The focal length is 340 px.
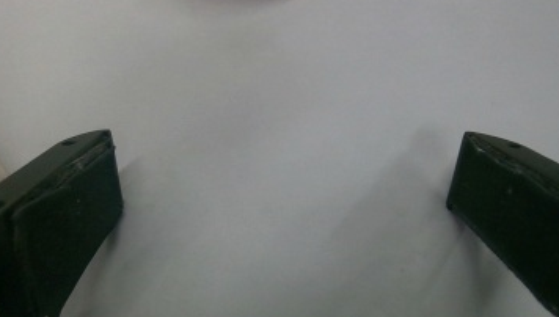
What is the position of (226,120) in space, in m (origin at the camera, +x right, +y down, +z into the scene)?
(-0.016, -0.012, 0.103)

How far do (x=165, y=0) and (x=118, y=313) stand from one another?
0.103 metres

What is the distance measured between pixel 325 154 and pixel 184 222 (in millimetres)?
45

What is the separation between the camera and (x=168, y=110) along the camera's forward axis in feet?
0.338

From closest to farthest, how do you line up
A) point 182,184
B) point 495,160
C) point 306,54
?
point 495,160
point 182,184
point 306,54

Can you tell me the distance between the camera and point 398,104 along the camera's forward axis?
11.1 cm

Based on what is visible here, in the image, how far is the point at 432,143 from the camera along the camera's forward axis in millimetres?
106

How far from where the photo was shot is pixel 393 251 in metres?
0.093

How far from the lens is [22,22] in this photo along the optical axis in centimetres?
11.1

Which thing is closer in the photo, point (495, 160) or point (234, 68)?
point (495, 160)

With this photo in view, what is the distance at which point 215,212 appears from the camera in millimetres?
92

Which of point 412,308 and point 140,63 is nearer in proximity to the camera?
point 412,308

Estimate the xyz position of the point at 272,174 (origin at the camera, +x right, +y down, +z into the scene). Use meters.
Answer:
(-0.002, 0.005, 0.098)

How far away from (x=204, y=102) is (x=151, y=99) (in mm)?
17

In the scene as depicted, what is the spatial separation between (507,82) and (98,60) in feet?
0.451

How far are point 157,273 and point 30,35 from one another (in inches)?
3.65

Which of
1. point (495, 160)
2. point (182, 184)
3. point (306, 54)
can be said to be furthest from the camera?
point (306, 54)

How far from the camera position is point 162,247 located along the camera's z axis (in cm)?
8.8

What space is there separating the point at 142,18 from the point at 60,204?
8.0 cm

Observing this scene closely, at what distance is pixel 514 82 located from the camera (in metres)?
0.118

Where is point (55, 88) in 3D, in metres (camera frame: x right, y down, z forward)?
(-0.071, -0.022, 0.103)

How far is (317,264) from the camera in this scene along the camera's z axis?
0.089m

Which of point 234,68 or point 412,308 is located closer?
point 412,308
